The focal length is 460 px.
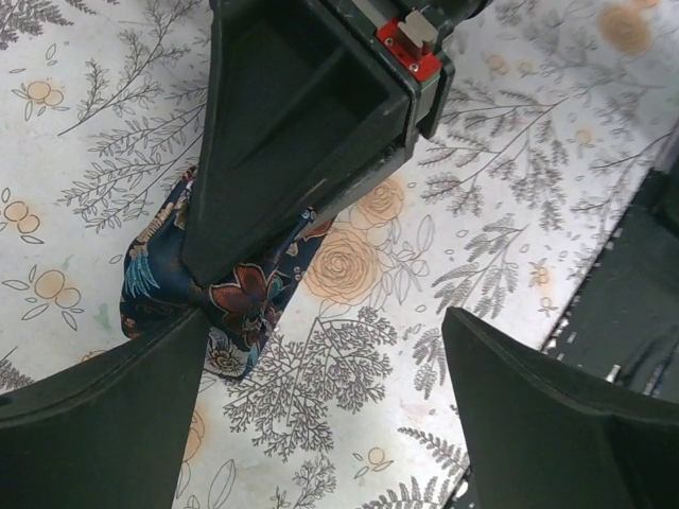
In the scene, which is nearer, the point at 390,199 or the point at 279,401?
the point at 279,401

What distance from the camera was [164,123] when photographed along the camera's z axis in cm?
22.3

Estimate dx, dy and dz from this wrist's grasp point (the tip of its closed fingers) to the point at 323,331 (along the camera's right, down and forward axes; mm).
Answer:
(-4, 16, 64)

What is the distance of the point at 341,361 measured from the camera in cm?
21.2

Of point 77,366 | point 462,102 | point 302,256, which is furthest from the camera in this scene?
point 462,102

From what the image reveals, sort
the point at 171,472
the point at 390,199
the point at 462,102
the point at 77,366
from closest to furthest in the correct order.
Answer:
the point at 77,366 < the point at 171,472 < the point at 390,199 < the point at 462,102

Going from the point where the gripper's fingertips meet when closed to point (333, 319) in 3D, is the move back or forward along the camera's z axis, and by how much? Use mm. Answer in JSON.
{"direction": "forward", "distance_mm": 67}

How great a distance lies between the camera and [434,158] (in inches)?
9.85

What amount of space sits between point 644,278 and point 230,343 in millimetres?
236

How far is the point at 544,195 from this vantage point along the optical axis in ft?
0.850

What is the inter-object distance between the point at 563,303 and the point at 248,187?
0.187 m

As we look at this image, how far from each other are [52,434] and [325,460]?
0.152 m

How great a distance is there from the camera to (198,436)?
0.191 metres

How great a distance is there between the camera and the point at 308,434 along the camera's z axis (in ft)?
0.657

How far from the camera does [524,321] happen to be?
0.775 ft

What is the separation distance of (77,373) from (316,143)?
0.087m

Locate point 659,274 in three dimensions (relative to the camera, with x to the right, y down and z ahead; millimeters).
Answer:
(182, 11, 260)

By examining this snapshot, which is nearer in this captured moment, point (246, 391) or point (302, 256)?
point (302, 256)

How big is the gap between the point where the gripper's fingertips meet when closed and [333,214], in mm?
38

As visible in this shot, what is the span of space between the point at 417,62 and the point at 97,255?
0.522ft

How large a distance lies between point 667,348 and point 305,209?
0.227 m

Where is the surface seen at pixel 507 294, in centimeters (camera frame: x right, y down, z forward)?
(8.8, 2.1, 23.8)

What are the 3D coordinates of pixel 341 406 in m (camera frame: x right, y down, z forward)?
(0.001, 0.069, 0.206)

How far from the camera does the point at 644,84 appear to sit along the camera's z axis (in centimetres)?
29.8

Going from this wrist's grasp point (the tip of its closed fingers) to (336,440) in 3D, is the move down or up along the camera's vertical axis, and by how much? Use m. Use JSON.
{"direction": "down", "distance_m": 0.063}

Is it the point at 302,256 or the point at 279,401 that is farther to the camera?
the point at 279,401

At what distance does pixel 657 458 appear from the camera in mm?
53
